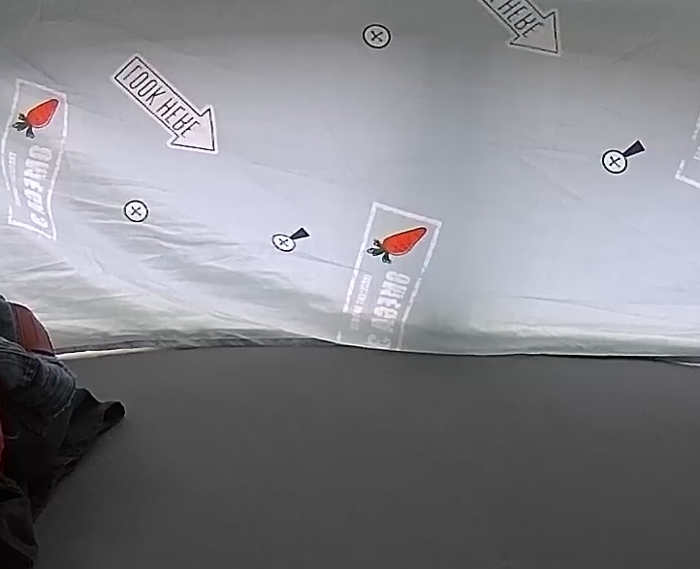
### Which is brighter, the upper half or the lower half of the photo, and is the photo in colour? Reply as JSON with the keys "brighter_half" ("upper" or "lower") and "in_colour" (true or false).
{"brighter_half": "upper", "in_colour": true}

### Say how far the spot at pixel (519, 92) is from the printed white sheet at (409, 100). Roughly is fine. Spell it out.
Twelve centimetres.

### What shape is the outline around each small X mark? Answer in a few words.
A circle

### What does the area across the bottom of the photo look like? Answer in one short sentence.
It is a plain, dark grey, flat-looking surface.

